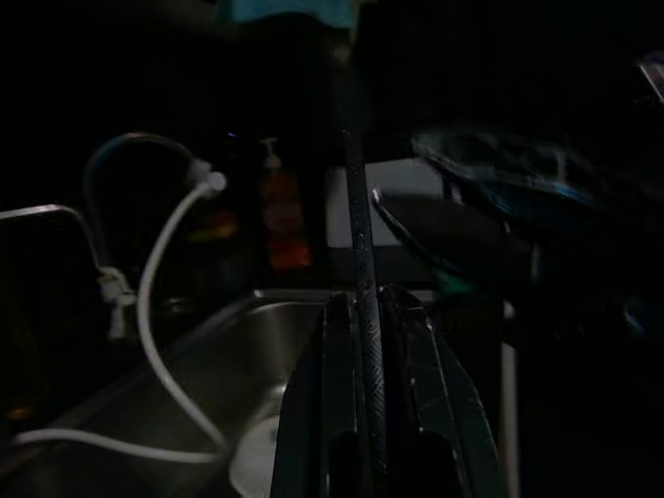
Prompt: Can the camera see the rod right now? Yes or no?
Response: yes

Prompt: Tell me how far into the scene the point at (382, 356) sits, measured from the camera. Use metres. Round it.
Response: 0.08 metres

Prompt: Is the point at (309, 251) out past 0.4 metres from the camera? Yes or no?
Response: yes

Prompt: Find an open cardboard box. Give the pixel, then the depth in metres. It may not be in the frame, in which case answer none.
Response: none

